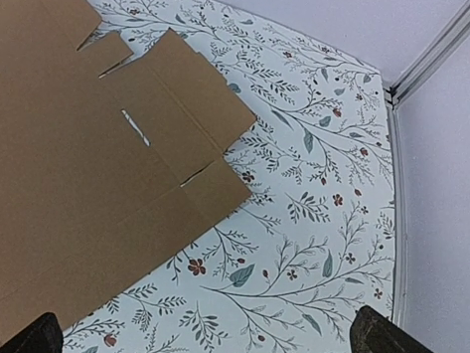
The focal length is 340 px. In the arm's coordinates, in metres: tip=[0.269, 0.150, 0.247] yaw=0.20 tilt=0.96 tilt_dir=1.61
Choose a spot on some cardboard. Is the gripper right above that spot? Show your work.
Cardboard: pixel (43, 205)
Where the gripper would land: (151, 333)
Offset right in the image ≈ -0.121 m
Offset up in the image ≈ 0.122 m
Image right, in the arm's axes = (cos(yaw), sin(yaw)) = (cos(0.20), sin(0.20)) = (0.980, 0.199)
Image up, in the arm's axes = (-sin(yaw), cos(yaw)) = (-0.199, 0.980)
Move = offset right × image right + offset up × image up = -0.121 × (0.980, 0.199) + 0.122 × (-0.199, 0.980) = (-0.143, 0.095) m
Goal = tip + move = (0.269, 0.150) + (-0.143, 0.095) = (0.126, 0.245) m
Distance to move = √((-0.143)² + 0.095²) = 0.172 m
Lined up (within 0.02 m)? 0.172 ≥ 0.02, so no
